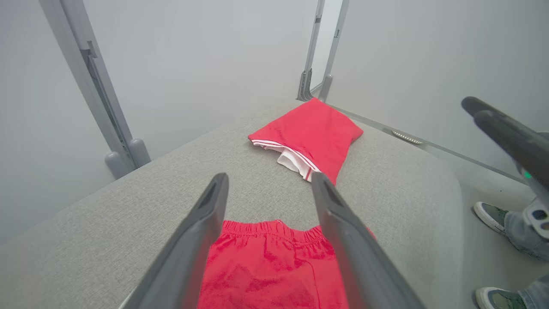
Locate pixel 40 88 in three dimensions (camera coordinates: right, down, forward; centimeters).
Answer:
(-43.7, -11.6, 37.3)

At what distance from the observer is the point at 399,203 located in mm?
336

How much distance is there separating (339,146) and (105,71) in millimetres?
533

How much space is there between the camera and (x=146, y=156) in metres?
0.635

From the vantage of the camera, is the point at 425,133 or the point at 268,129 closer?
the point at 268,129

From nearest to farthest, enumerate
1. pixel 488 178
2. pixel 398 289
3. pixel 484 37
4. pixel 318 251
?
pixel 398 289
pixel 318 251
pixel 484 37
pixel 488 178

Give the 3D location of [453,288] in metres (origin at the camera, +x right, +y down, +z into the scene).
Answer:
(0.221, 0.170, 0.248)

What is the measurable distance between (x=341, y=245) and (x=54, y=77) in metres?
0.571

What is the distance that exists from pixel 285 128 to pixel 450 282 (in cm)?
32.8

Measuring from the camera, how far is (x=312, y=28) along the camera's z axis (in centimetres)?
104.9

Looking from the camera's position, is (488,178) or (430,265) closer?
(430,265)

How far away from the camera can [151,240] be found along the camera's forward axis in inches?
9.65

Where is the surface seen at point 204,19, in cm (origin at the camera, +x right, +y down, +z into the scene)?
(-19.7, -37.2, 59.4)

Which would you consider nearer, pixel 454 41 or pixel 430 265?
pixel 430 265

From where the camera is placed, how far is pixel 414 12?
0.779 meters

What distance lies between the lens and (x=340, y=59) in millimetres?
1042

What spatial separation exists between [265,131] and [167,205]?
0.691 feet

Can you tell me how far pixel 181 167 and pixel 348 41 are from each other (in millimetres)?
968

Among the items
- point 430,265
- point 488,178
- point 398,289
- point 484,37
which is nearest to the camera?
point 398,289

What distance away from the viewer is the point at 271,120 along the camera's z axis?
1.642ft

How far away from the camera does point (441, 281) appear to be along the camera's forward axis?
0.253 m

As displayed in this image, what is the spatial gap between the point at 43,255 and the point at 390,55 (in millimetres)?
1146

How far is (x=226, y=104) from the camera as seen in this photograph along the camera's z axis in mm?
819
